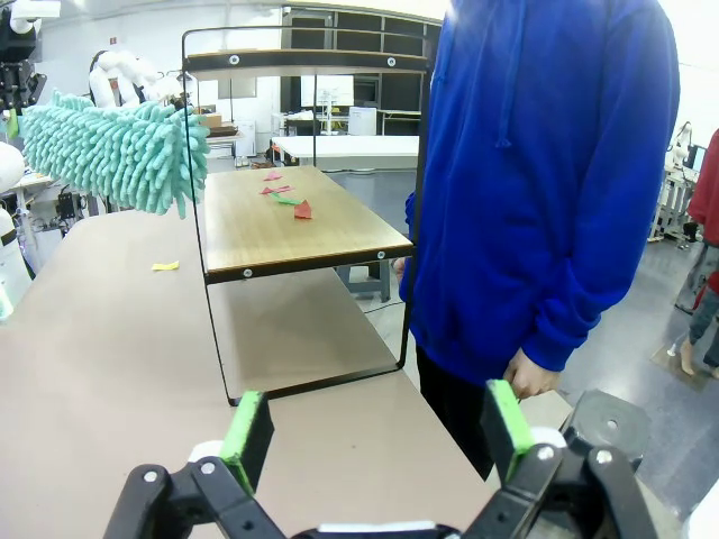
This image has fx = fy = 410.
[request] What distance is the point at (617, 454) from the camera at?
[reply] Somewhere near 82 millimetres.
[request] How much distance separates the camera from the point at (699, 403)?
[reply] 1440 millimetres.
[request] Looking at this photo, what's the depth of the point at (171, 172)?
[reply] Estimated at 324 millimetres.
[request] How far into the scene is the point at (679, 349), counting from the camera?
[reply] Around 1776 millimetres.
[request] What depth does the camera see the point at (90, 297) at?
[reply] Estimated at 589 millimetres.
